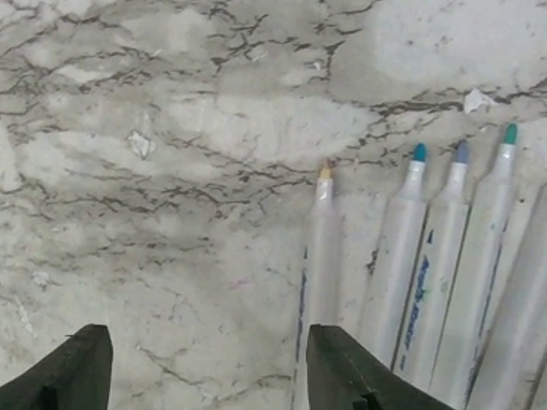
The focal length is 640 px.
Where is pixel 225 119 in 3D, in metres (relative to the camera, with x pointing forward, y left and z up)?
(0.242, 0.018, 0.031)

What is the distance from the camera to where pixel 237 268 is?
9.48 inches

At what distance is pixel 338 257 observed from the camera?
0.232 metres

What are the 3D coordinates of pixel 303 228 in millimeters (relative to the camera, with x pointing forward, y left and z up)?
(237, -11, -9)

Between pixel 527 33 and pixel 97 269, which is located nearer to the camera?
pixel 527 33

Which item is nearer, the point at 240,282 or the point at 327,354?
the point at 327,354

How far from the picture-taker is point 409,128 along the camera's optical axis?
231 millimetres

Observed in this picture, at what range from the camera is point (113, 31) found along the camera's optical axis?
24.9 cm

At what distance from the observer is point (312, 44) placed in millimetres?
237

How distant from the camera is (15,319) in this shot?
0.256m

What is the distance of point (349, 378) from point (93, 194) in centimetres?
17.0

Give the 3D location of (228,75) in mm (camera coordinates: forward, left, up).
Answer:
(241, 17, 48)

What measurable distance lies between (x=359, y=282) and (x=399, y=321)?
0.82 inches

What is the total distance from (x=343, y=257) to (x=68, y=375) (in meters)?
0.143

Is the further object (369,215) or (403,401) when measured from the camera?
(369,215)

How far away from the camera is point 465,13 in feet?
0.749

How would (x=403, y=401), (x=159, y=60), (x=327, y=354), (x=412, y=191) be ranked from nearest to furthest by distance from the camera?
1. (x=403, y=401)
2. (x=327, y=354)
3. (x=412, y=191)
4. (x=159, y=60)

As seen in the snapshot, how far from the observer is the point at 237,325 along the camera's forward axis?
241mm

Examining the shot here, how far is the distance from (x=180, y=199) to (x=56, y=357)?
0.132 meters

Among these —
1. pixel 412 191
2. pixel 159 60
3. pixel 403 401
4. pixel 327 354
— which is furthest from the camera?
pixel 159 60

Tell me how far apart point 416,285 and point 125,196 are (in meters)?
0.115

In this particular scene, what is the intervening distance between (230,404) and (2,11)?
0.594 ft

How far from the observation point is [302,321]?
234 mm
